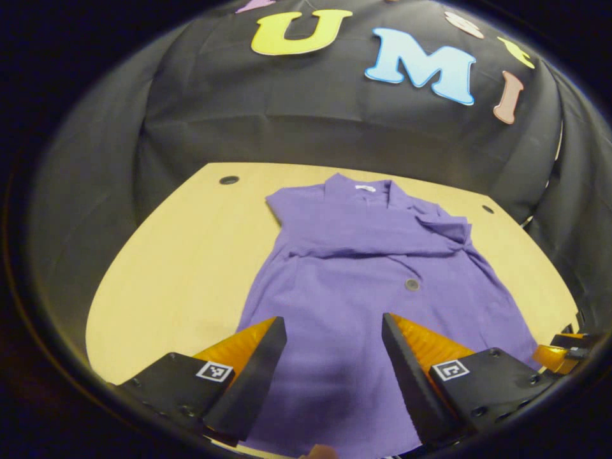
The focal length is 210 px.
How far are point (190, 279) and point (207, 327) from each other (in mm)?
97

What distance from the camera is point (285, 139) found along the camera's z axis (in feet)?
2.117

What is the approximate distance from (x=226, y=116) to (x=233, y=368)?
80.7 centimetres

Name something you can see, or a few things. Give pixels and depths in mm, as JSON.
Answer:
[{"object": "garment", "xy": [367, 280], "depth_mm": 278}, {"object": "counter", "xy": [182, 255], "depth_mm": 316}]

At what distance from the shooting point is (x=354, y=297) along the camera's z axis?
0.257 m

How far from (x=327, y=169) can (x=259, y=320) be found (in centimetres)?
58.9

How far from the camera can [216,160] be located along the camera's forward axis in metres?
0.724

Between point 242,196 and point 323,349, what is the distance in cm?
42.3

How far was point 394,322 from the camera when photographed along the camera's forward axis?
0.119 metres

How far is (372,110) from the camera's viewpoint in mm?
536

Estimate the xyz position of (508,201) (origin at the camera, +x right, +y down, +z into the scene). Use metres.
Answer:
(0.978, -0.168, 0.617)

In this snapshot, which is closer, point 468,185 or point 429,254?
point 429,254

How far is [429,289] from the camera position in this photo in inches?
10.29

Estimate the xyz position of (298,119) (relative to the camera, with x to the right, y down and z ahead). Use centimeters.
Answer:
(-3.8, -41.7, 59.4)

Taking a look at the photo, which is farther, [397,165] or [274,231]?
[397,165]

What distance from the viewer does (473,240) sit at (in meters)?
0.384

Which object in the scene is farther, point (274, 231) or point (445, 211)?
point (445, 211)

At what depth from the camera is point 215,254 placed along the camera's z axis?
32.6cm
